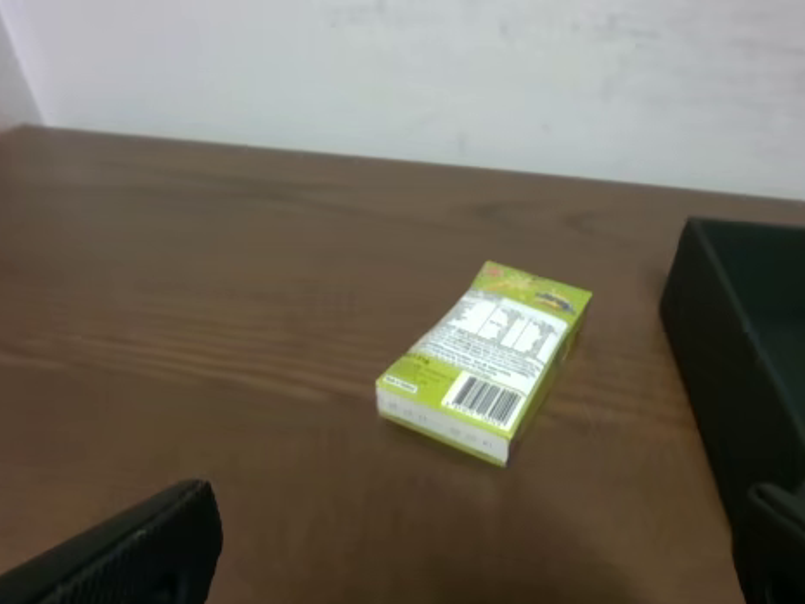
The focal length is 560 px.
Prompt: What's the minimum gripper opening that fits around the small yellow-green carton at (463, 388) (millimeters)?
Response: 73 millimeters.

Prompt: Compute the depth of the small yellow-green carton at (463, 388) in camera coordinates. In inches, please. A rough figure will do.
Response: 12 inches.

